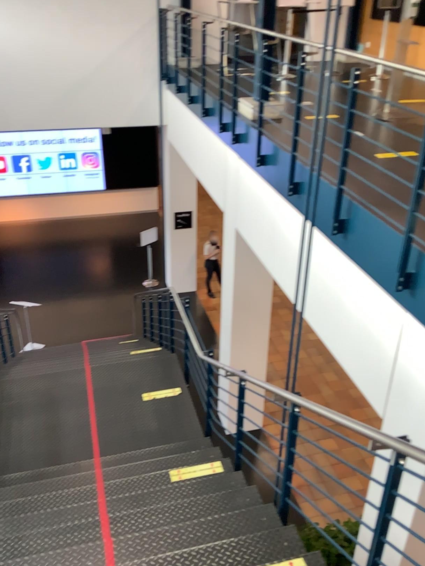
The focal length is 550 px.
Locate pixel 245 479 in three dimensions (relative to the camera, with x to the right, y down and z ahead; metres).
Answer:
(0.24, 1.38, 3.94)

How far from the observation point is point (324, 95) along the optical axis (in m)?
3.97

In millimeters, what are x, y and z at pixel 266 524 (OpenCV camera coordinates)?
(310, 1370, 3199)

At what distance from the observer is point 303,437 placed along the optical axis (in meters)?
2.96

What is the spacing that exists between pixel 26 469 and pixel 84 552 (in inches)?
68.0

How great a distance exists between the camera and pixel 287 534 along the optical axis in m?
2.99

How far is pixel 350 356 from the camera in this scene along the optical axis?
4.36 m

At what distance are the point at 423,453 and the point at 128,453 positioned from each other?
7.70ft

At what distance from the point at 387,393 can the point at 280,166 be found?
2.22 metres

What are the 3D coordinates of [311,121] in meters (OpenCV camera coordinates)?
(0.78, -1.26, 4.28)

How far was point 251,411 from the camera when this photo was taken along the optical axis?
386 centimetres

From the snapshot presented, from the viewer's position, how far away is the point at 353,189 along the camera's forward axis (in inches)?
151

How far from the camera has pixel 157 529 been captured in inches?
129

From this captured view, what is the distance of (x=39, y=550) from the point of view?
323 cm

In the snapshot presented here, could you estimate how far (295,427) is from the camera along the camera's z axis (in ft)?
10.0

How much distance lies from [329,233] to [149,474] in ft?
7.41
